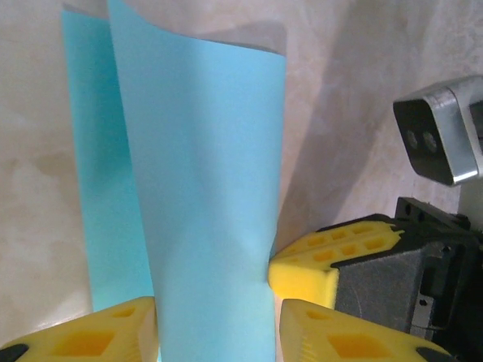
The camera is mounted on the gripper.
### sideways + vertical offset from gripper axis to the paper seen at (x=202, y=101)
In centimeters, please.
To line the gripper up with the paper seen at (x=202, y=101) in its own frame, it should move 0.7 cm left and 5.1 cm up.

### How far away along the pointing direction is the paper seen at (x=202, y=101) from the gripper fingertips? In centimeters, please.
The fingertips would come level with the paper seen at (x=202, y=101) after a forward move of 5.8 cm.

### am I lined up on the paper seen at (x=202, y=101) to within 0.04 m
No

